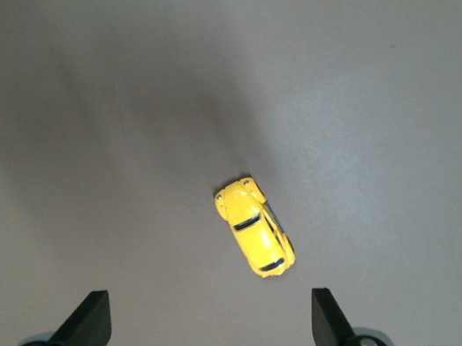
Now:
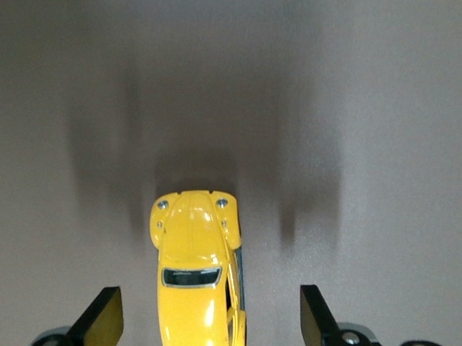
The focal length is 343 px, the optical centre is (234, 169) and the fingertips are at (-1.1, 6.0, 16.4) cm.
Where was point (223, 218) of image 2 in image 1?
[250, 189]
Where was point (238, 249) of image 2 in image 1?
[266, 202]
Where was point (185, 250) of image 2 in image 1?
[239, 212]
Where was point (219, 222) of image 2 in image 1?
[249, 192]
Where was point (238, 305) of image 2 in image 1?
[278, 228]
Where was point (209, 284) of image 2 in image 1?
[257, 221]
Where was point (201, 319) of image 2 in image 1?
[261, 239]
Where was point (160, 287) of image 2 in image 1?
[235, 234]
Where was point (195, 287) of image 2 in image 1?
[251, 225]
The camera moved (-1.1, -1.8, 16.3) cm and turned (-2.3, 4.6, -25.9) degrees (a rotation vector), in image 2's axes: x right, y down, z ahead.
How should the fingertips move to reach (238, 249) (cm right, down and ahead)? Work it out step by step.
In image 1: (266, 202)
Lens distortion: small
With the camera's turn undone = (266, 202) rotated by (2.3, -4.6, 25.9) degrees = (225, 193)
Disparity in y = 193 - 249 = -56 px
Pixels from centre = 193 - 169 = 24 px
Depth = (focal length * move down - pixels from centre * move ahead) / disparity = (343 * (-1.8) - 24 * 16.3) / (-56) = (-617.4 - 391.2) / (-56) = -1008.6 / (-56) = 18.0 cm
Right of the camera = (x - centre x) * depth / focal length = (238 - 234) * 18.0 / 343 = 0.2 cm
Down from the camera = (y - centre y) * depth / focal length = (249 - 169) * 18.0 / 343 = 4.2 cm
From the fingertips = (right, down, depth) - fingertips = (0.2, 4.2, 18.0) - (-1.1, 6.0, 16.4) = (1.3, -1.8, 1.6) cm
Is that point where the fingertips would close? no
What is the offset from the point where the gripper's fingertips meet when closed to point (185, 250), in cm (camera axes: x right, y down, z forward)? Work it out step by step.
In image 1: (239, 212)
Lens distortion: small
With the camera's turn undone = (239, 212) rotated by (2.3, -4.6, 25.9) degrees = (196, 190)
Disparity in y = 190 - 250 = -60 px
Pixels from centre = 190 - 169 = 21 px
Depth = (focal length * move down - pixels from centre * move ahead) / disparity = (343 * (-1.8) - 21 * 16.3) / (-60) = (-617.4 - 342.3) / (-60) = -959.7 / (-60) = 16.0 cm
Right of the camera = (x - centre x) * depth / focal length = (185 - 234) * 16.0 / 343 = -2.3 cm
Down from the camera = (y - centre y) * depth / focal length = (250 - 169) * 16.0 / 343 = 3.8 cm
From the fingertips = (right, down, depth) - fingertips = (-2.3, 3.8, 16.0) - (-1.1, 6.0, 16.4) = (-1.2, -2.2, -0.4) cm
Is that point where the fingertips would close? no
